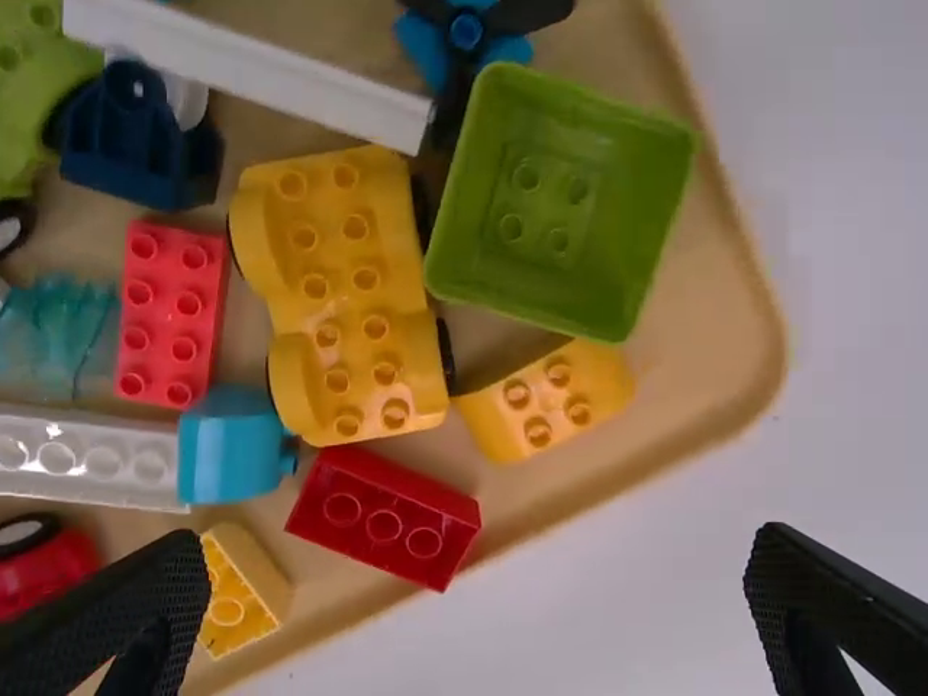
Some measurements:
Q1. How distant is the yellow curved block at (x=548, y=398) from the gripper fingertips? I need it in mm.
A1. 110

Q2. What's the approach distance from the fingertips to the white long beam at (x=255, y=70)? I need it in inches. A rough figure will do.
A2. 4

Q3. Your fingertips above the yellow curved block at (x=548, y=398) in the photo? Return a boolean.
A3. False

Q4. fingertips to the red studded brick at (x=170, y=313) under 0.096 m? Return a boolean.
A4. False

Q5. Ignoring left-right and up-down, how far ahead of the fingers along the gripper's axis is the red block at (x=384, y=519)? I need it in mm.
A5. 89

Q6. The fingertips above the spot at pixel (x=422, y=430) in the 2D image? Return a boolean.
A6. False

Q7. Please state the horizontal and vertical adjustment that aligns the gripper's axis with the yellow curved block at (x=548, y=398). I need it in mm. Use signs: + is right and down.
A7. 25, 30

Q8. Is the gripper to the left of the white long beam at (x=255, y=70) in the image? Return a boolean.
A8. False

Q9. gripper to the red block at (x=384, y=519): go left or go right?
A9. left

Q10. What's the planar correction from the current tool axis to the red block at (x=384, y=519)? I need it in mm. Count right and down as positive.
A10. -34, 73

